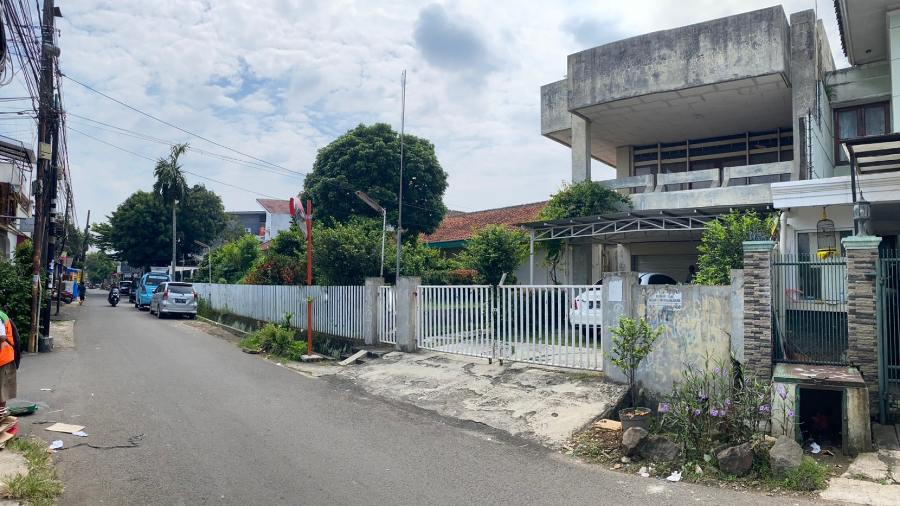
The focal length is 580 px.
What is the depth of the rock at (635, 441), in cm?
606.2
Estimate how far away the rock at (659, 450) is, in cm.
598.4
